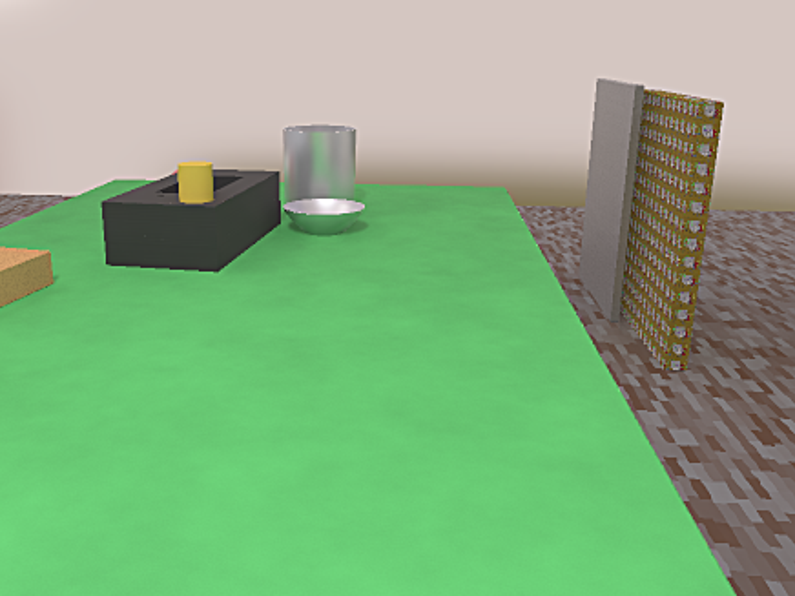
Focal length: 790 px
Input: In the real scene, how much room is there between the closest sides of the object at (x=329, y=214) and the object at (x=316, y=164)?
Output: 20mm
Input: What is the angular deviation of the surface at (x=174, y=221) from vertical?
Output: 0 deg
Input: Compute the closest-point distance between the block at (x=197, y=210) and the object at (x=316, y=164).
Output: 37mm
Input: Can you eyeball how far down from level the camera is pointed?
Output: 18 deg
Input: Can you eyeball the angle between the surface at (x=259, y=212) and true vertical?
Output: 0 deg
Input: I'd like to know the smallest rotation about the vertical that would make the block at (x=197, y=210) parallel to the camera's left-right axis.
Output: 83 deg
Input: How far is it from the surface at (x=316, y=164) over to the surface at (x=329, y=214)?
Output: 61mm
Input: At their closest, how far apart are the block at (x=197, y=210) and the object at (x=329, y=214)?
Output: 12mm
